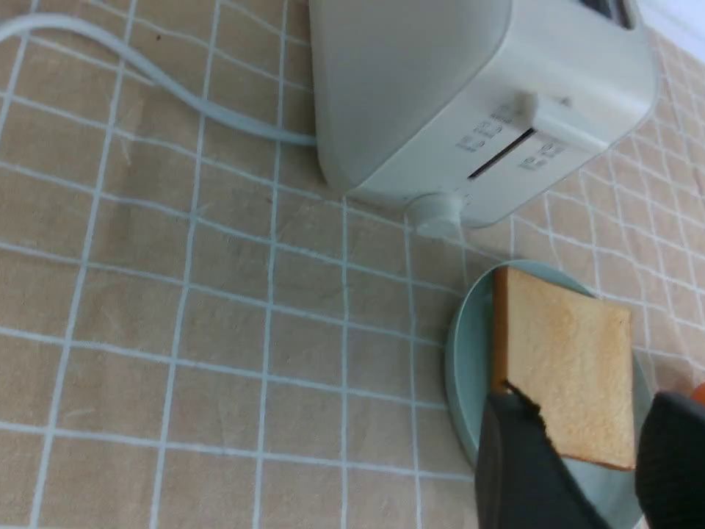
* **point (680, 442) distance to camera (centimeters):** 10.7
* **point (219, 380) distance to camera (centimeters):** 32.3
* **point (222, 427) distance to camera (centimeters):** 31.5
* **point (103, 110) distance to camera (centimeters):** 33.6
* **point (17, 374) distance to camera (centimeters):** 26.7
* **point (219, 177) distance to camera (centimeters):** 36.6
